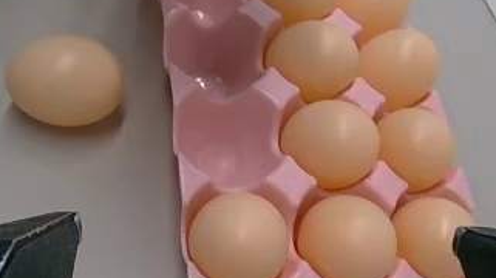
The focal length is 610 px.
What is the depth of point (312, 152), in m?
0.258
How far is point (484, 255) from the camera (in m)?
0.093
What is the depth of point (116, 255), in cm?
25.1
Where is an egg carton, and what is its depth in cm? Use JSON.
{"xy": [232, 104], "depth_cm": 27.5}
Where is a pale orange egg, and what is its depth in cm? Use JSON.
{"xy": [425, 224], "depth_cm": 25.6}
